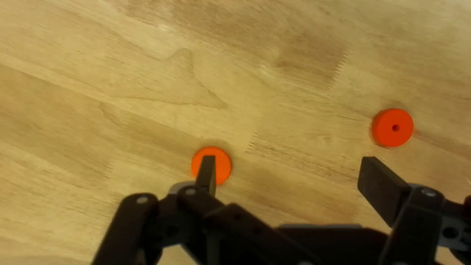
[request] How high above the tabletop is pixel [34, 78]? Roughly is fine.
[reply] ~0 cm
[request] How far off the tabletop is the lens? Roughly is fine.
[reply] ~25 cm
